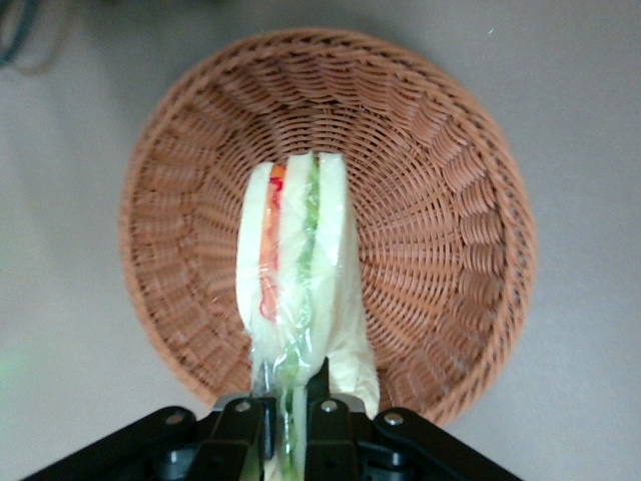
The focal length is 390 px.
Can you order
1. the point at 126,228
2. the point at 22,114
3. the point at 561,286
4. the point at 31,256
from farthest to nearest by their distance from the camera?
the point at 31,256, the point at 22,114, the point at 126,228, the point at 561,286

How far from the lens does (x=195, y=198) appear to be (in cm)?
32.0

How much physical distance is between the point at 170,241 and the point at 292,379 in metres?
0.223

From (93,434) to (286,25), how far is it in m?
0.461

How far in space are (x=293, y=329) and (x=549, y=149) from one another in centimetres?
22.2

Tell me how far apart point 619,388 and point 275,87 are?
1.058ft

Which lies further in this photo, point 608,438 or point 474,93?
point 608,438

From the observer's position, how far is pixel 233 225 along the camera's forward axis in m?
0.314

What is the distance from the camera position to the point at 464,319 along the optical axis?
10.49 inches

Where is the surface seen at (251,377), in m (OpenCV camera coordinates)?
(-0.025, 0.047, 0.137)

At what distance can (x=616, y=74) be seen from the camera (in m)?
0.240

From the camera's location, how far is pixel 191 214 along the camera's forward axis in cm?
32.3

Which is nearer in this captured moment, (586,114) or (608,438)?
(586,114)

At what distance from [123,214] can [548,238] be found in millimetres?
308

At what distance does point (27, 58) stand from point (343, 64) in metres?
0.308

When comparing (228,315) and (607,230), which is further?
(228,315)

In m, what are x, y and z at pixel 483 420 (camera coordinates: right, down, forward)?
(0.127, 0.139, 0.307)

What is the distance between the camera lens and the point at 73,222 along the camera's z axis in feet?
1.236

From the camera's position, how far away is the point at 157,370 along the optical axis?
386mm

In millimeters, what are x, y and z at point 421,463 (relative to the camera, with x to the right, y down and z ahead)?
(23, 52, 92)

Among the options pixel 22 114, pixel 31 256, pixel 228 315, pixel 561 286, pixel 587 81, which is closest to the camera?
pixel 587 81

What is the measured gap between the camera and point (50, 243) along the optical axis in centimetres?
38.9

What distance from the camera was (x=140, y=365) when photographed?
391 mm
